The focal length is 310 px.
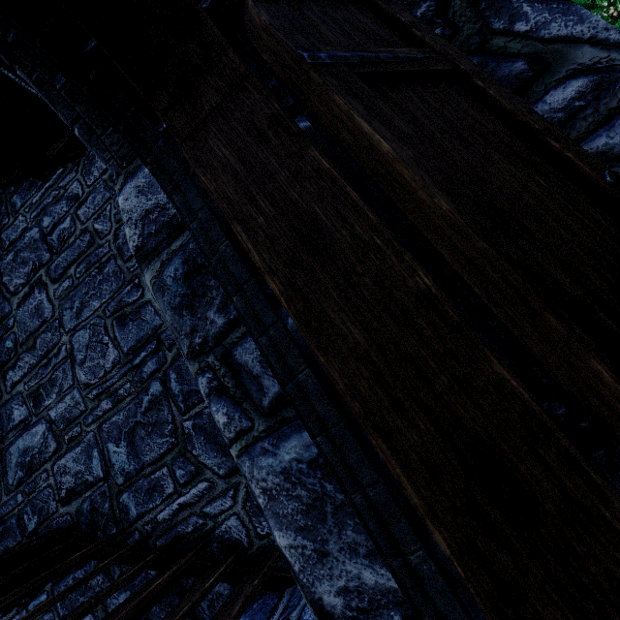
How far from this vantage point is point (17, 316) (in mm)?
4672

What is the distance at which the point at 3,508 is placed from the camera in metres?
4.22

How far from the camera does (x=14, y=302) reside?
15.6ft

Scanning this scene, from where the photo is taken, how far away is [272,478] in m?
1.37

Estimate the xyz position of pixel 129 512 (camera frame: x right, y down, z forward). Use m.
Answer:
(-2.06, 2.31, 3.53)

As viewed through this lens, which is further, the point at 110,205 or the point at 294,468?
the point at 110,205

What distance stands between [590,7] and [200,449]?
19.4 metres

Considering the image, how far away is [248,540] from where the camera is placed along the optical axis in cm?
303

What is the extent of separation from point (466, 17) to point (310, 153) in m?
1.15

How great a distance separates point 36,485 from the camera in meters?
4.07

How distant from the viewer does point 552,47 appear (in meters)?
1.23

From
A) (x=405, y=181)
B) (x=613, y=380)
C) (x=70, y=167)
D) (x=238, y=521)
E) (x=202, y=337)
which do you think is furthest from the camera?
(x=70, y=167)

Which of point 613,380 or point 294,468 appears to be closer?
point 613,380

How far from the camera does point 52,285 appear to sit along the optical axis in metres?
4.50

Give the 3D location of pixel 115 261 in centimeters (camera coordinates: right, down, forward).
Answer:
(-259, -65, 414)

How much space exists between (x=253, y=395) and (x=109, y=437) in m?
3.37

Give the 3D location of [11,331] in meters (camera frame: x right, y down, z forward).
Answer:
(-4.51, 0.33, 4.68)

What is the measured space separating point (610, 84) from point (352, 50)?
38.7 inches

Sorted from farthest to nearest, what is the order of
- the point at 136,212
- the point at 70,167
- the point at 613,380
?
the point at 70,167 → the point at 136,212 → the point at 613,380

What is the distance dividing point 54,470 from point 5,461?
1.02m

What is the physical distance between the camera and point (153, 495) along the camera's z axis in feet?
11.3

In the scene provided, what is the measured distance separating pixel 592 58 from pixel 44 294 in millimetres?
6037

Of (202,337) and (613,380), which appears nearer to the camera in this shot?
(613,380)
